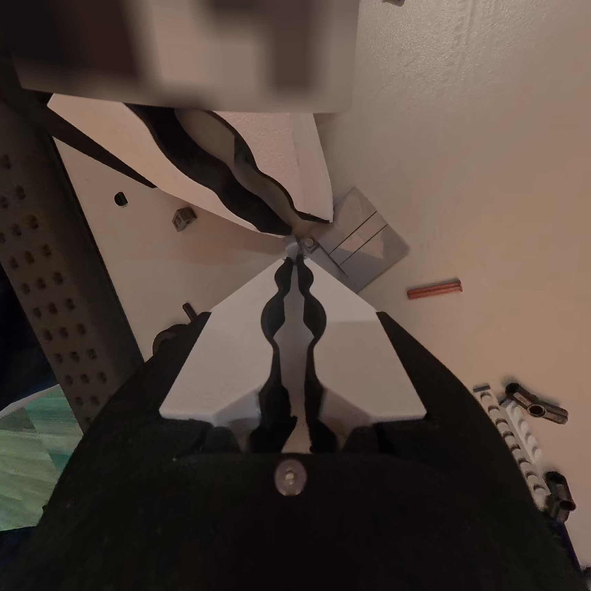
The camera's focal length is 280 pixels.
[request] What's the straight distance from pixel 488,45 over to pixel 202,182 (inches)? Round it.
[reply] Around 5 inches
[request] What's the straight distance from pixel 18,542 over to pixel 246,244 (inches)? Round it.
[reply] Around 12 inches
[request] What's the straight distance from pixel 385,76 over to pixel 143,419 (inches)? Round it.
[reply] Around 6 inches
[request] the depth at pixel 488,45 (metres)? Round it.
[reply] Around 0.10 metres
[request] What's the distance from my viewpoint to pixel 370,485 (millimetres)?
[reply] Around 50 millimetres
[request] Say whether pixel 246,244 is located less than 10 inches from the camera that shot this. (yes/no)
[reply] Yes
